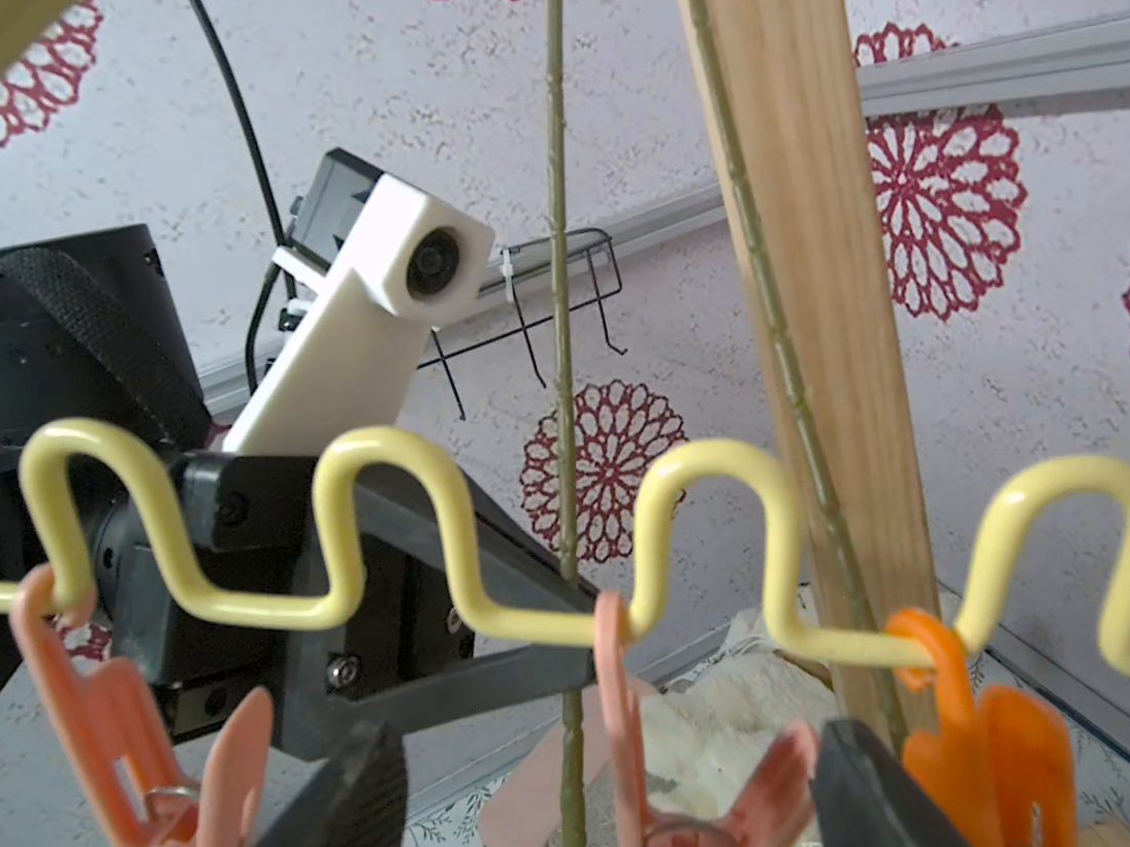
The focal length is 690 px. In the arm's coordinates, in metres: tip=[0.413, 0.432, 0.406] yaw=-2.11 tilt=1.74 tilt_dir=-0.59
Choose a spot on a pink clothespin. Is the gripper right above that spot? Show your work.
Pink clothespin: pixel (682, 845)
Going straight down, the gripper lands at: (613, 762)
Gap right in the image ≈ 0.003 m
Gap up in the image ≈ 0.014 m (measured in the arm's xy plane; from this camera angle, the point appears below the landing spot)
Image right, in the arm's axes = (cos(yaw), sin(yaw)) = (cos(-2.11), sin(-2.11)) = (-0.513, -0.858)
Image up, in the arm's axes = (-sin(yaw), cos(yaw)) = (0.858, -0.513)
Move = gap right · image right + gap up · image up = 0.003 · (-0.513, -0.858) + 0.014 · (0.858, -0.513) = (0.010, -0.010) m
Goal = tip + move = (0.413, 0.432) + (0.010, -0.010) = (0.423, 0.422) m
Length of the move = √(0.010² + (-0.010)²) = 0.014 m
Lined up (within 0.02 m)? 0.014 < 0.02, so yes
